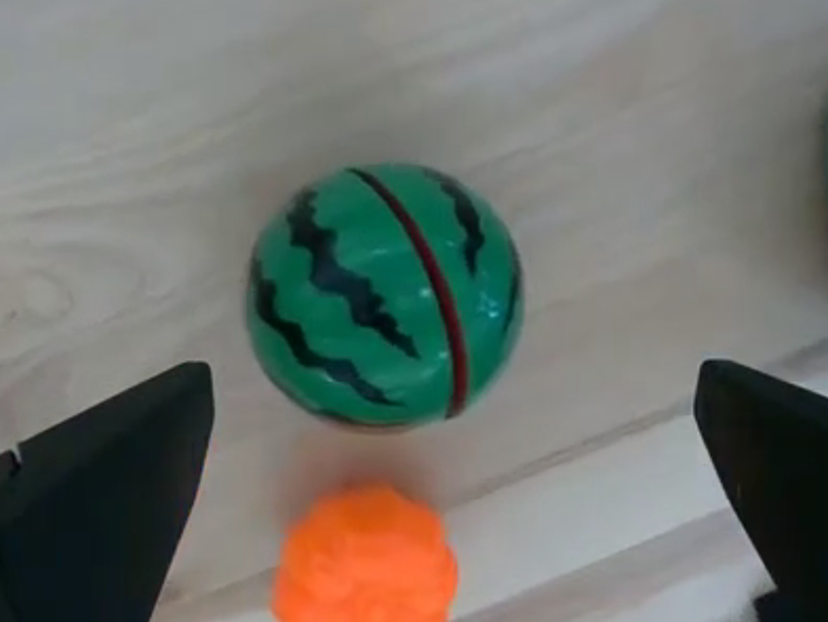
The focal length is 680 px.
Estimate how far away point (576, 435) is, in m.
0.21
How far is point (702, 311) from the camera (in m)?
0.20
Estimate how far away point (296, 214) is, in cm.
14.2
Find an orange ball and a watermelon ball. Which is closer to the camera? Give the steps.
Orange ball: at (367, 574), depth ≈ 17.3 cm
Watermelon ball: at (382, 306), depth ≈ 13.0 cm
Depths: 13.0 < 17.3
Answer: watermelon ball
